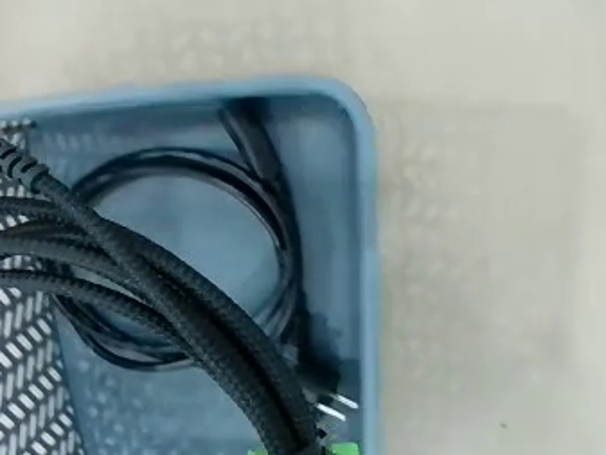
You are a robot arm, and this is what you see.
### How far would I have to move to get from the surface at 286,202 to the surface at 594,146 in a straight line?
~17.9 cm

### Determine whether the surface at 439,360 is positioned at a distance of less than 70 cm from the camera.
yes

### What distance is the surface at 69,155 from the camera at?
~37.6 cm

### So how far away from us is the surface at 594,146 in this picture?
~34.4 cm

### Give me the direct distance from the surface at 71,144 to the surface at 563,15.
~29.3 cm

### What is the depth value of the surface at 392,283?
~37.8 cm

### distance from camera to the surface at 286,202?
~36.6 cm

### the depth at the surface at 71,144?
~37.4 cm

